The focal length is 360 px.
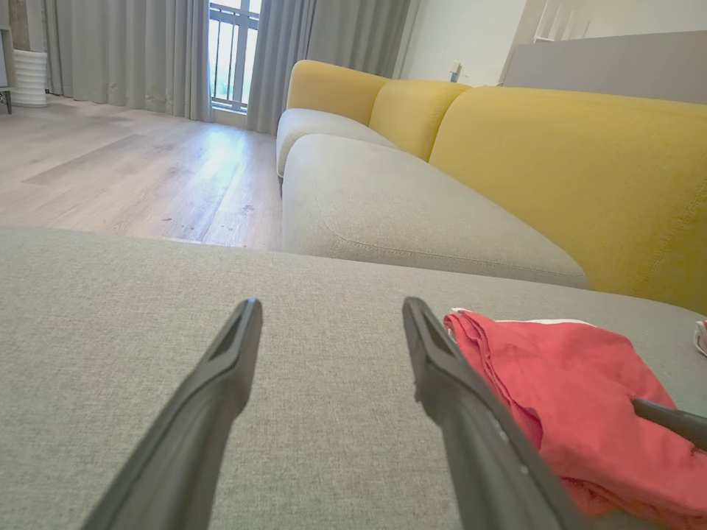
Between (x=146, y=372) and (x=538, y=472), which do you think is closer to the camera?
(x=538, y=472)

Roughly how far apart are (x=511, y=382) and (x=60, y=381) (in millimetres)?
244

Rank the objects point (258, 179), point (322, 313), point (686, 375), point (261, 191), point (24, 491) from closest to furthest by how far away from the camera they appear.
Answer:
point (24, 491)
point (322, 313)
point (686, 375)
point (261, 191)
point (258, 179)

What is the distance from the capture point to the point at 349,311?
0.978ft

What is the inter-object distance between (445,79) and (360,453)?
253.3 cm

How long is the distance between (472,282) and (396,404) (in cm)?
25.3

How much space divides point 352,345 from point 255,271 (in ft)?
0.425

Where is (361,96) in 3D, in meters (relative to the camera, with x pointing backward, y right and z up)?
(-2.581, 0.056, 1.184)

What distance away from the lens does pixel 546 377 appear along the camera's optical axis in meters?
0.207

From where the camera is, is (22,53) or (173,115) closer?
(22,53)

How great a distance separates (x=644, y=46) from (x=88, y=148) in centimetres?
234.7

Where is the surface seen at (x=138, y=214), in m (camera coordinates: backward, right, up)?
(-1.232, -0.766, 0.181)

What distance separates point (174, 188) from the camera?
5.075ft

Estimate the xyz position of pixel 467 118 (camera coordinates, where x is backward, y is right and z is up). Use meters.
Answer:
(-1.388, 0.422, 0.548)

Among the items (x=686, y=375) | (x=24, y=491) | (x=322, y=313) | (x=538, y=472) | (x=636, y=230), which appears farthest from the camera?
(x=636, y=230)

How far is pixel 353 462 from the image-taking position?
0.176 m

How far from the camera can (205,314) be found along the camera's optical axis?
0.821 ft

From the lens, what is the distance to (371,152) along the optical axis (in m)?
1.221

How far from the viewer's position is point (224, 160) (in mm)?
2163

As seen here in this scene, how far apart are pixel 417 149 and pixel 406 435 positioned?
5.536ft

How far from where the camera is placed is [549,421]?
0.172 meters

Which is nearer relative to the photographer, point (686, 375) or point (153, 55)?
point (686, 375)

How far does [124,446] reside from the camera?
0.154 m
